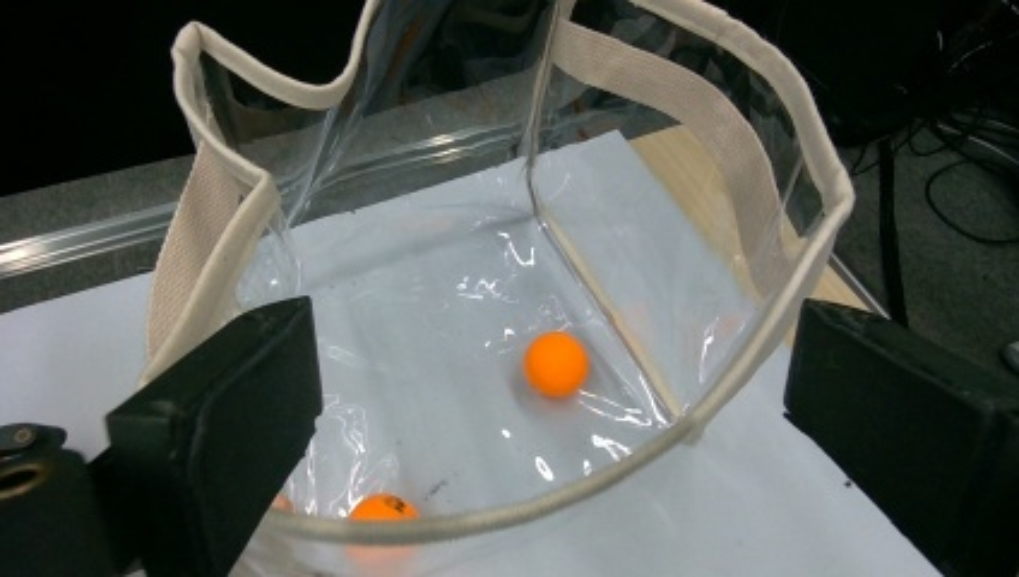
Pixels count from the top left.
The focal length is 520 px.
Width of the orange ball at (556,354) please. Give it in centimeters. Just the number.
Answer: 3.9
